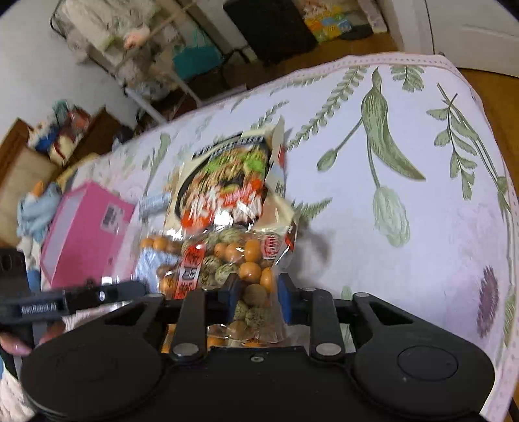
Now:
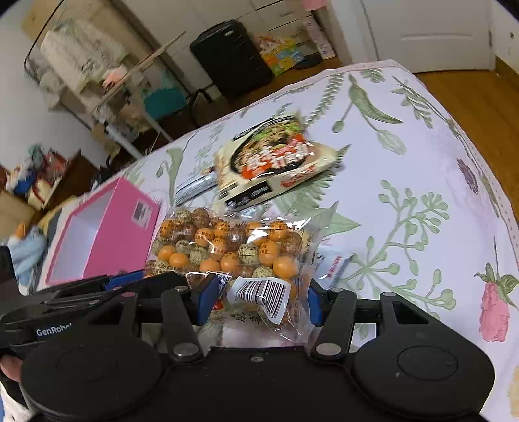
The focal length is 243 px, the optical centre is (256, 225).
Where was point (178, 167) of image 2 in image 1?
[158, 164]
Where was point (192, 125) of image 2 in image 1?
[222, 87]
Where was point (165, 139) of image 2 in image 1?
[193, 100]
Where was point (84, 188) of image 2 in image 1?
[105, 146]
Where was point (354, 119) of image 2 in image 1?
[352, 152]
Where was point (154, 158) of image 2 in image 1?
[149, 140]
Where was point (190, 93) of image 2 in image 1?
[223, 53]
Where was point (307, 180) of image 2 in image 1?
hidden
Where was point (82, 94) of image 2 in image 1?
[107, 52]
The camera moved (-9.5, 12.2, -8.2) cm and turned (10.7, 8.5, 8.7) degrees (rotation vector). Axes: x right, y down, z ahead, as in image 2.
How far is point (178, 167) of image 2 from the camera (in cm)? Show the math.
Same point in image 1: (158, 164)
Lens distortion: too large to triangulate
Depth by eye: about 50.3 cm
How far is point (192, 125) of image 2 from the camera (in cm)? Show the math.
Same point in image 1: (222, 87)
Lens distortion: too large to triangulate
Depth by eye: about 152.0 cm
